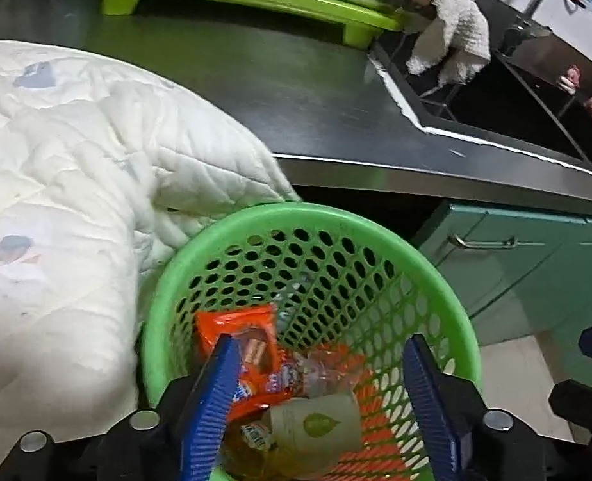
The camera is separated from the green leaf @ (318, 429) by 346 mm.
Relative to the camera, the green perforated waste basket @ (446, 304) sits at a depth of 339 mm.
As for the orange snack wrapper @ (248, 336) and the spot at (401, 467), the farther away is the orange snack wrapper @ (248, 336).
